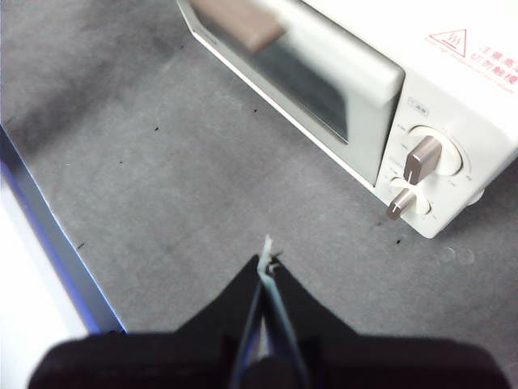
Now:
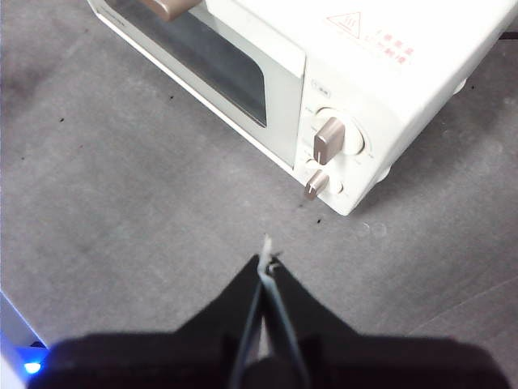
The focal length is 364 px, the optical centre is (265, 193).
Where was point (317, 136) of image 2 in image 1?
[411, 154]
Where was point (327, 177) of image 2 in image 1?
[414, 196]
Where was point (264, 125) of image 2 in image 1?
[346, 141]
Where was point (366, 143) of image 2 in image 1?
[464, 163]
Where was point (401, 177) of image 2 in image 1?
[493, 201]
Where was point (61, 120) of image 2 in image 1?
[156, 129]
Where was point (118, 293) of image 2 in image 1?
[196, 294]
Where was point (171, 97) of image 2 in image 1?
[255, 110]
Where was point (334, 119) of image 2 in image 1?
[431, 138]
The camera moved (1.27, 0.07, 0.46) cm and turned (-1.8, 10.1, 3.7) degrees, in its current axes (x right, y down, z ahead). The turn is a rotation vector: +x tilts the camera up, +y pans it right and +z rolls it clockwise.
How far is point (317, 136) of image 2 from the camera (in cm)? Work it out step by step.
Same point in image 1: (411, 154)
Lens distortion: small
With the camera's turn undone = (411, 154) rotated by (1.8, -10.1, -3.7) degrees = (338, 138)
Shift in x = 338 - 317 = 21 px
Pixels from centre = 338 - 265 = 73 px
Depth = (focal length * move right - pixels from centre * move ahead) / shift = (364 * 1.27 - 73 * 0.46) / 21 = (462.28 - 33.58) / 21 = 428.7 / 21 = 20.4 cm
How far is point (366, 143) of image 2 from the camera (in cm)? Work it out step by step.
Same point in image 1: (464, 163)
Lens distortion: small
With the camera's turn undone = (464, 163) rotated by (1.8, -10.1, -3.7) degrees = (385, 144)
Shift in x = 385 - 366 = 19 px
Pixels from centre = 385 - 265 = 120 px
Depth = (focal length * move right - pixels from centre * move ahead) / shift = (364 * 1.27 - 120 * 0.46) / 19 = (462.28 - 55.2) / 19 = 407.08 / 19 = 21.4 cm
